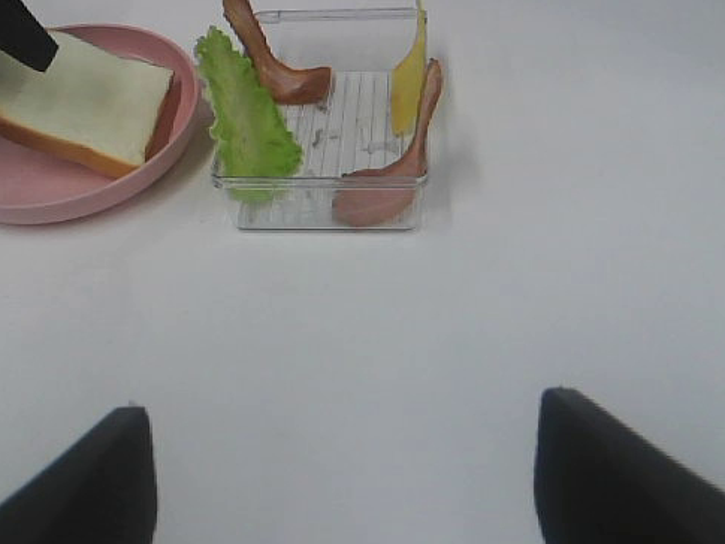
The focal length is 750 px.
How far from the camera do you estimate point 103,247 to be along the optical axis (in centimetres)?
47.5

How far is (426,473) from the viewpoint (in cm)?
37.0

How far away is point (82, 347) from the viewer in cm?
42.5

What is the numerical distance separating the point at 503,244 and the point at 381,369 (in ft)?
0.386

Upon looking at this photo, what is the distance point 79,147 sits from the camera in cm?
49.2

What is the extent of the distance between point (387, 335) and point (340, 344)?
0.028 m

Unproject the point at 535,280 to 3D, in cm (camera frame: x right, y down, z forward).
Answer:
(10.2, 0.5, 44.5)

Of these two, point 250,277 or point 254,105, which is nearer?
point 250,277

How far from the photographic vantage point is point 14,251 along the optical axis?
0.474 metres

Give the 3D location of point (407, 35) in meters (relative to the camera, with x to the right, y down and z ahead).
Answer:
(0.034, -0.181, 0.569)

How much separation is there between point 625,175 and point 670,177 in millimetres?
28

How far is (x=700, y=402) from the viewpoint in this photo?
1.283ft

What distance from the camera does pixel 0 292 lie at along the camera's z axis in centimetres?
45.4

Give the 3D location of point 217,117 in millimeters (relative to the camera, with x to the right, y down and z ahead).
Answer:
(-87, -93, 445)

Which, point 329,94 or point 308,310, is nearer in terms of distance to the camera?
point 308,310

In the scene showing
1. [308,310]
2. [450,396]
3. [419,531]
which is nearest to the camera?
[419,531]

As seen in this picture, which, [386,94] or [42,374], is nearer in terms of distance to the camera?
[42,374]

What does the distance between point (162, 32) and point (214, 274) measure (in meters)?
0.279

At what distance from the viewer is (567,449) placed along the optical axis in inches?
4.23

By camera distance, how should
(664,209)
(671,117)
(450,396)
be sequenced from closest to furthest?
(450,396) → (664,209) → (671,117)

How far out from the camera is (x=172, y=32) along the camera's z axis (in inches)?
24.69

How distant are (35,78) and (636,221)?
41.4 cm

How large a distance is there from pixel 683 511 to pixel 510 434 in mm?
307
